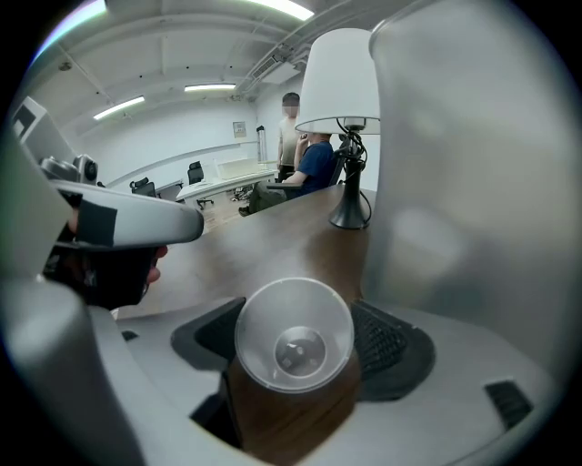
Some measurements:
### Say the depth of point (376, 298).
~11.7 cm

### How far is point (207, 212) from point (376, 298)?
~313.7 cm

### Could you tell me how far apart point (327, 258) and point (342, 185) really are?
~47.2 cm

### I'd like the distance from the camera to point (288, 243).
~25.6 cm

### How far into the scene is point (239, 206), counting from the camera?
~264.8 cm

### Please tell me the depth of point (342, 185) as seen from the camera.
~58.3 cm

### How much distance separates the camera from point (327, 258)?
~21.6 cm

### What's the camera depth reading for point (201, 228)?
~8.6 cm

